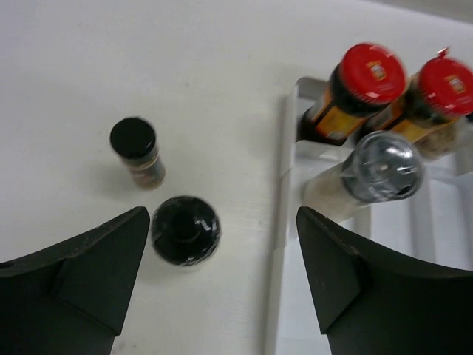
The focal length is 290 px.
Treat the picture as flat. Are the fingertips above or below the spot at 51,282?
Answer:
above
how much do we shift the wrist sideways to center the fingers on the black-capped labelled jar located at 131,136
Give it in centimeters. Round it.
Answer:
8 left
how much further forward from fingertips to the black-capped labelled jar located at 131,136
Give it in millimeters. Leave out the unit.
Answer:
112
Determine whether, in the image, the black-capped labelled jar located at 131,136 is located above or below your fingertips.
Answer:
above
